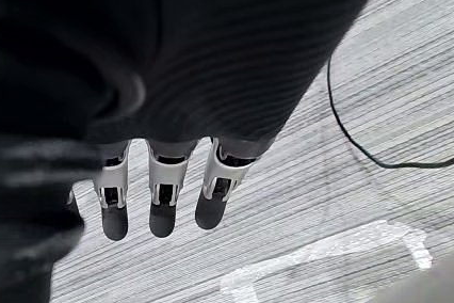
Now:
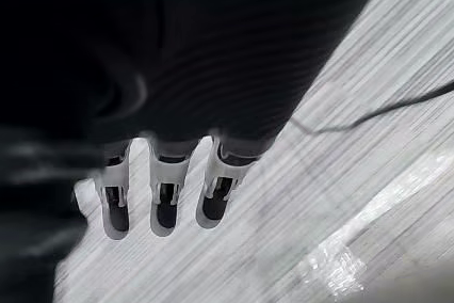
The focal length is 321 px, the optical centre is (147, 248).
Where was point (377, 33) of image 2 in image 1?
[405, 82]
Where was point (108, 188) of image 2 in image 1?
on the gripper
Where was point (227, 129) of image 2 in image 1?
on the gripper
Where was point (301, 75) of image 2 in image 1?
on the gripper
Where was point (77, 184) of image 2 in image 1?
on the gripper
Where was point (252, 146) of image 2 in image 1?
on the gripper
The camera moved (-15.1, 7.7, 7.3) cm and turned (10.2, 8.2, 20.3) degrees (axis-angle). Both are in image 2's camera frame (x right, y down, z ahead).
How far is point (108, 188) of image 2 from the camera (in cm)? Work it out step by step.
Match in image 1: it moves with the camera, so can't triangulate
Depth ≈ 19.0 cm
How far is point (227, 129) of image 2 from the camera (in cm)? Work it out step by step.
Match in image 1: it moves with the camera, so can't triangulate
Depth ≈ 6.6 cm
